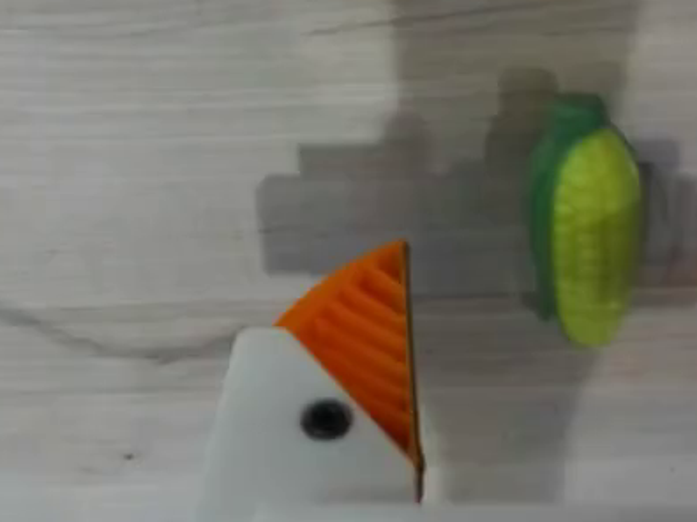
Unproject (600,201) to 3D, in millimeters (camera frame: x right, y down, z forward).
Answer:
(77, -18, 189)

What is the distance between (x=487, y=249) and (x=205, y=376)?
0.383 feet

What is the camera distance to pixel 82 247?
23.0 centimetres

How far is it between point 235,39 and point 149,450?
0.16 meters

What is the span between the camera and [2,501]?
27.4 cm

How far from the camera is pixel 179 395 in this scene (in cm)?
25.3

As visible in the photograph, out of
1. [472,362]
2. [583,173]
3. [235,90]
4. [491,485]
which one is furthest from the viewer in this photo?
[491,485]

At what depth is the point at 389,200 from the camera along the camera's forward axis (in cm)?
22.1

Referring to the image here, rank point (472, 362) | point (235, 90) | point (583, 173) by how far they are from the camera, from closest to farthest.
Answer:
point (583, 173), point (235, 90), point (472, 362)

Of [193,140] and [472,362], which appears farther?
[472,362]

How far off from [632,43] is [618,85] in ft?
0.04

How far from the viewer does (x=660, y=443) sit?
10.19 inches

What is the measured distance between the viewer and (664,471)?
26.5cm

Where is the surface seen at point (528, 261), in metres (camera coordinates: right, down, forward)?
(0.066, 0.000, 0.228)

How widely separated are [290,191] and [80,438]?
13.3 cm

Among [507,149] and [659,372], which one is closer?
[507,149]

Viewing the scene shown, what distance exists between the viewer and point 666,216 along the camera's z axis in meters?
0.22

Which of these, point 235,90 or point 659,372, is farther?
point 659,372

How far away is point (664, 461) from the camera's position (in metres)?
0.26

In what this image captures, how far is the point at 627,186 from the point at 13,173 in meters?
0.20

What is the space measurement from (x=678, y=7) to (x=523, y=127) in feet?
0.19

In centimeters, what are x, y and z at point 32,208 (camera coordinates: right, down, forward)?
(-10.4, -1.7, 22.5)

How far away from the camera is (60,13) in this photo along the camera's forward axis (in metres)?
0.20
